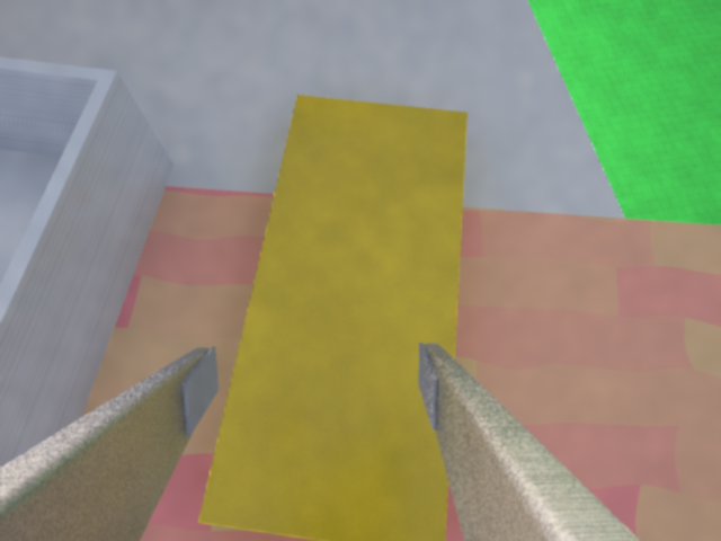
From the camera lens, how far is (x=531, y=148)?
323 mm

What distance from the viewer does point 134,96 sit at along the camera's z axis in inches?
13.38

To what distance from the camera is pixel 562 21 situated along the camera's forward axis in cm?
136.5

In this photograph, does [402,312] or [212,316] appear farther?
[212,316]

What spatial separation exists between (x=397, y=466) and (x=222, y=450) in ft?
0.268

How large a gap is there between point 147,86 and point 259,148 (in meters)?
0.101

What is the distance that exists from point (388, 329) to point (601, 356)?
4.86 inches

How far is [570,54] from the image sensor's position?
1.317 meters

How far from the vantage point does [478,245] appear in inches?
11.58

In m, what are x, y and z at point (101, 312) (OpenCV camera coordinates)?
(-0.140, 0.023, 0.259)

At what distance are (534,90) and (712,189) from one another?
3.552 ft

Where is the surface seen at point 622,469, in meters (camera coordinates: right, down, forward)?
(0.134, 0.102, 0.245)

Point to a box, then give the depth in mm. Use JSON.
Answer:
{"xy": [346, 330], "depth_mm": 246}

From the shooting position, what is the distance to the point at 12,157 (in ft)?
1.034

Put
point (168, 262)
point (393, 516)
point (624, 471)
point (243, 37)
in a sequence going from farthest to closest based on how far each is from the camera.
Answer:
1. point (243, 37)
2. point (168, 262)
3. point (624, 471)
4. point (393, 516)

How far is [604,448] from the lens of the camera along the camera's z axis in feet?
0.816

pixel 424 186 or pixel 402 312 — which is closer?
pixel 402 312

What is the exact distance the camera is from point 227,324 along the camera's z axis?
0.900ft
